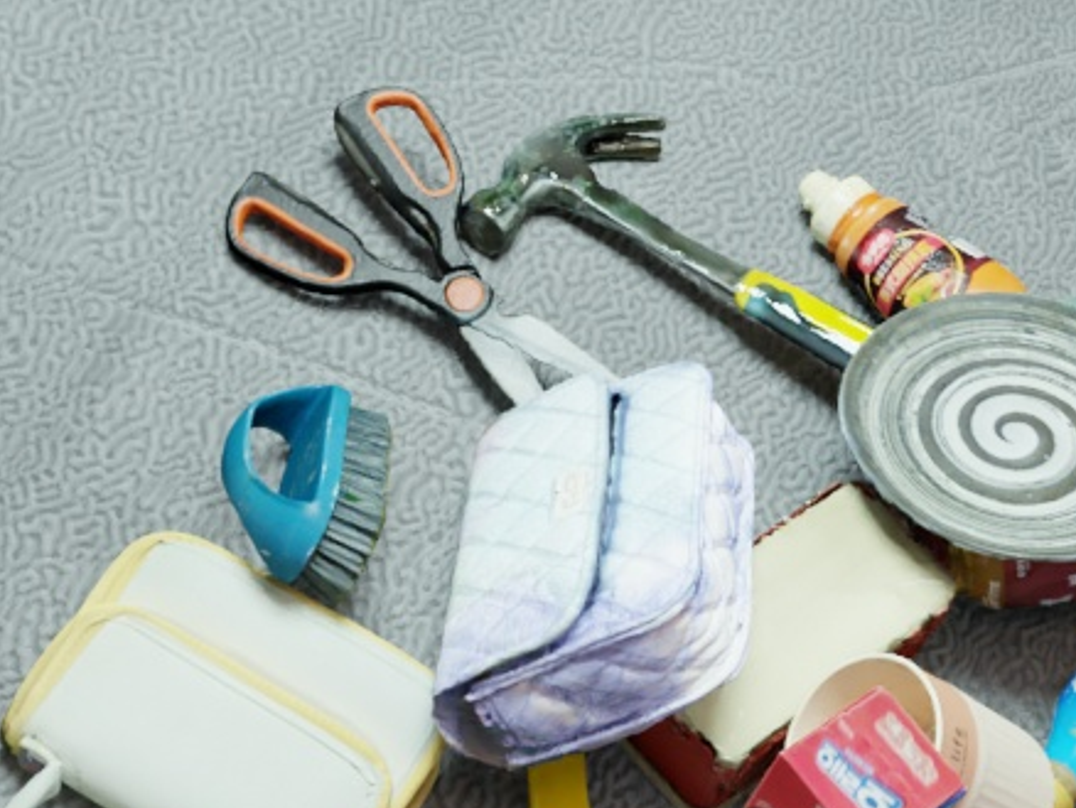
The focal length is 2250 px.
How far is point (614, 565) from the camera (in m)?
0.96
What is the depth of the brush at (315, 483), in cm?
99.9
